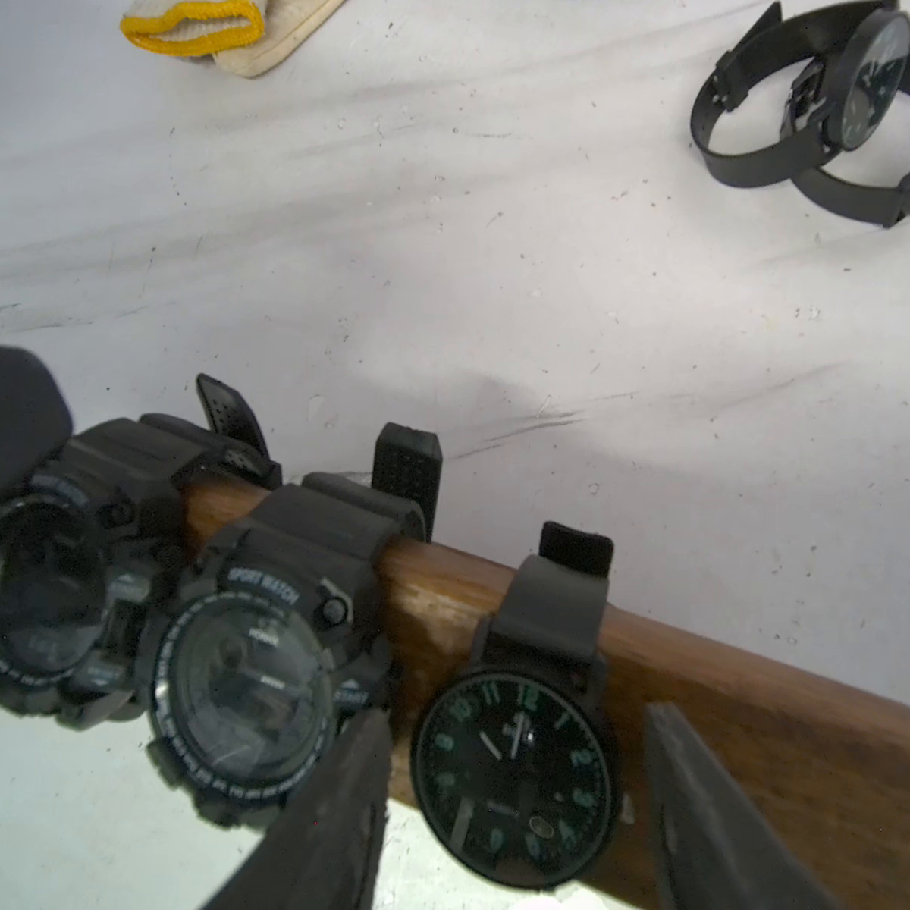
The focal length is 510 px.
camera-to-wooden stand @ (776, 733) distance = 9 centimeters
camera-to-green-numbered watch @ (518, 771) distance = 10 centimeters
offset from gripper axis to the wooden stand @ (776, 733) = Right by 5 centimeters, up by 0 centimeters
